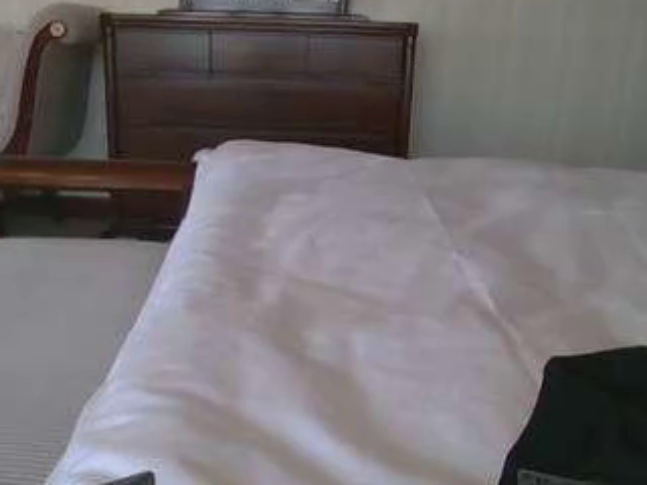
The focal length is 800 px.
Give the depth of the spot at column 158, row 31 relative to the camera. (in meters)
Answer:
It's 2.9 metres away.
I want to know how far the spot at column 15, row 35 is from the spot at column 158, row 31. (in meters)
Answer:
approx 0.6 metres
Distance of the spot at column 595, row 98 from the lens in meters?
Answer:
Close to 3.5 metres.
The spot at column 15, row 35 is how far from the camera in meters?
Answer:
It's roughly 3.0 metres from the lens.
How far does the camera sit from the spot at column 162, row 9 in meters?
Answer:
3.3 metres, roughly.
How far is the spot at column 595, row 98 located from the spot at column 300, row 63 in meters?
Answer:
I get 1.4 metres.
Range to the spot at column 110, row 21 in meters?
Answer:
I'd say 2.9 metres.
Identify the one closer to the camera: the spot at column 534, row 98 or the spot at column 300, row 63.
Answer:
The spot at column 300, row 63 is closest.
